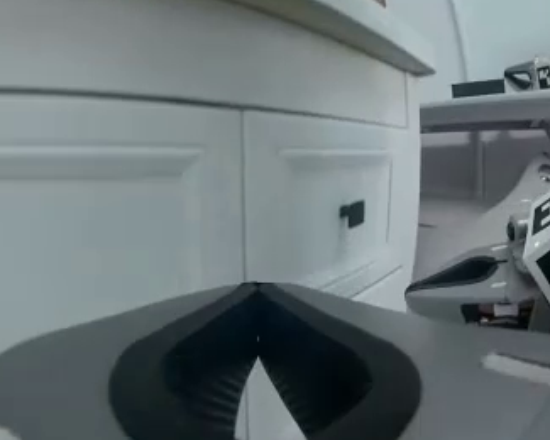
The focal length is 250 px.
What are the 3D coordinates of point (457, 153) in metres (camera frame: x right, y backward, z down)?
(0.818, -0.985, -0.260)

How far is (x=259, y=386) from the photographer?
26.0cm

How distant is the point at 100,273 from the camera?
0.501 feet

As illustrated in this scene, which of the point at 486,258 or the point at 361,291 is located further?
the point at 361,291

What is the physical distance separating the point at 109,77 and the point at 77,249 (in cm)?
11.4

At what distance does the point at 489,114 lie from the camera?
1.638 feet

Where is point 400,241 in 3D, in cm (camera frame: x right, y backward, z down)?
(19.5, -38.9, 3.8)

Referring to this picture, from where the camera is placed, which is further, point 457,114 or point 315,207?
point 457,114

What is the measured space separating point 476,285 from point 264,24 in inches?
11.56

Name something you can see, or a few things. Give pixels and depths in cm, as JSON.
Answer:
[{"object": "cabinet door", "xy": [39, 225], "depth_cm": 12.3}]

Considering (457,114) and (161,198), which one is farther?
(457,114)

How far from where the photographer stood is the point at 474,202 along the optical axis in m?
0.849

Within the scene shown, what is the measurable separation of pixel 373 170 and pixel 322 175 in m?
0.096

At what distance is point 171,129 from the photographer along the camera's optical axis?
0.518 feet

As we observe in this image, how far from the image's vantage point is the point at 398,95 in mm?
325

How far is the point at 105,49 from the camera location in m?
0.118

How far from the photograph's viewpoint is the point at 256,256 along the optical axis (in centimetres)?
22.6

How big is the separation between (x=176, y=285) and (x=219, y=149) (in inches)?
4.24
